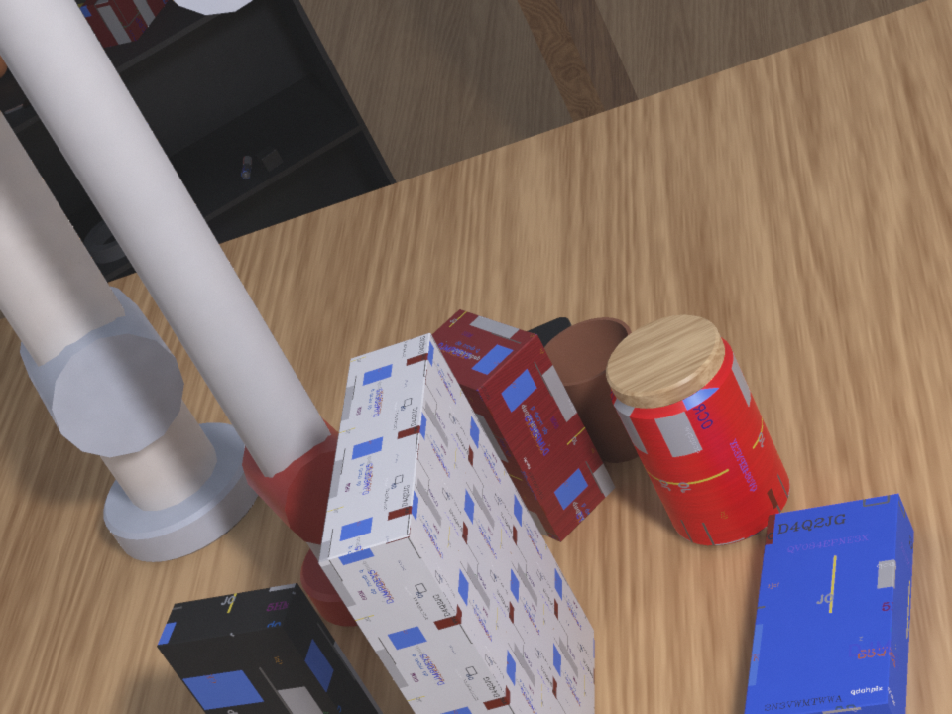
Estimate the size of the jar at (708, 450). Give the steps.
True span ~ 16.5 cm
Edges: (646, 324), (751, 536)
Apparent span = sqrt((751 - 646)**2 + (536 - 324)**2) = 237 px
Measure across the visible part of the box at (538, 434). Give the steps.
True span ~ 17.4 cm
Edges: (472, 314), (584, 518)
Apparent span = sqrt((584 - 472)**2 + (518 - 314)**2) = 233 px
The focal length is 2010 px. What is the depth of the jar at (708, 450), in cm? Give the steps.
Distance = focal length * true span / apparent span = 2010 * 16.5 / 237 = 139.9 cm
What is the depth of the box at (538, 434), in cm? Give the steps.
Distance = focal length * true span / apparent span = 2010 * 17.4 / 233 = 150.1 cm
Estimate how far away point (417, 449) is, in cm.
116.2
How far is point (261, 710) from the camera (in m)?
1.340
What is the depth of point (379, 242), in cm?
194.9
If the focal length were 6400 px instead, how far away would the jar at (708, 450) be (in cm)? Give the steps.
Distance = focal length * true span / apparent span = 6400 * 16.5 / 237 = 445.6 cm
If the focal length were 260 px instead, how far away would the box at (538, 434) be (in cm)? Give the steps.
Distance = focal length * true span / apparent span = 260 * 17.4 / 233 = 19.4 cm
